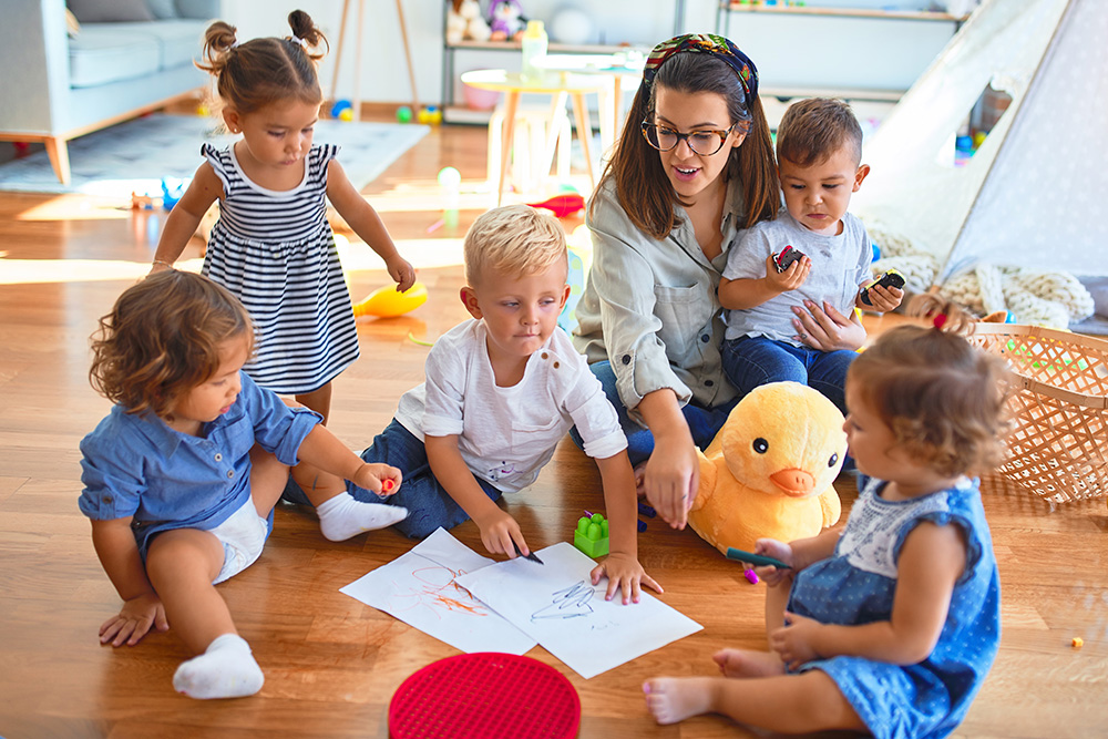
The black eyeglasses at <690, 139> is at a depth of 2.5 metres.
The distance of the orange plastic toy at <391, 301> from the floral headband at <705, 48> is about 1.2 metres.
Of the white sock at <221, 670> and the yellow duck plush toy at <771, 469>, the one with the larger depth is the yellow duck plush toy.
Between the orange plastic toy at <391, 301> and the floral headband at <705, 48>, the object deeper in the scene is the orange plastic toy.
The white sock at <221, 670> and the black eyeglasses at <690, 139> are 1.1 metres apart.
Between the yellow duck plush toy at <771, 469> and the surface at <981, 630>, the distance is 0.5 metres.
